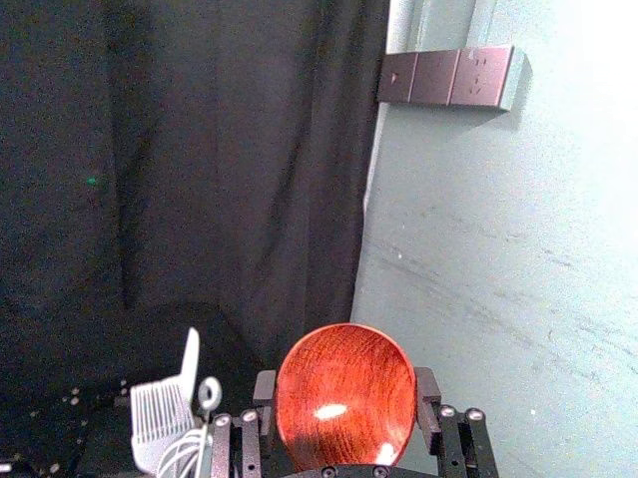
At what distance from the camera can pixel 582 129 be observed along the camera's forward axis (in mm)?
534

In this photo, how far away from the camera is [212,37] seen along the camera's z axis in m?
0.677

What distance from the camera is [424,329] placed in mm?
769

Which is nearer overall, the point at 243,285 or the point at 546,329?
the point at 546,329

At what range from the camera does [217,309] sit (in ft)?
2.788

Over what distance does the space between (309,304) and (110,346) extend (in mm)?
423

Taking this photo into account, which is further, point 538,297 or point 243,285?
point 243,285

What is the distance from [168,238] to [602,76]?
74.7cm

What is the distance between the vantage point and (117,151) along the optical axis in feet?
2.182

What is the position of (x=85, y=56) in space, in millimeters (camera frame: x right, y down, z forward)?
(-353, -277, 588)

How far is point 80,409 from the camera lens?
36.0 cm

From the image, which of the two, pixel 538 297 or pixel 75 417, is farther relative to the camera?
pixel 538 297

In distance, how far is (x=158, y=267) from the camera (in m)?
0.785

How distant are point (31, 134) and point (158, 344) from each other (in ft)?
1.313

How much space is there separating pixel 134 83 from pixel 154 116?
0.059m

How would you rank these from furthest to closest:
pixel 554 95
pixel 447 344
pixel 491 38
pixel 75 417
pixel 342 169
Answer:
1. pixel 342 169
2. pixel 447 344
3. pixel 491 38
4. pixel 554 95
5. pixel 75 417

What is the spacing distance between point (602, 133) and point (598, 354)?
29.9 cm

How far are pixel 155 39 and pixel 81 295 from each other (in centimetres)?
47.5

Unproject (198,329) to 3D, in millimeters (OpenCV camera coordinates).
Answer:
(-234, 176, 760)

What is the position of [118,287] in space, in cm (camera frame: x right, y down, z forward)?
(-39.0, 9.5, 75.8)

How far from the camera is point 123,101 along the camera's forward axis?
64.2cm

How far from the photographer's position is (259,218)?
832 mm

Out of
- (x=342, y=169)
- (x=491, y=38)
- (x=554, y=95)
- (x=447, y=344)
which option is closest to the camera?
(x=554, y=95)
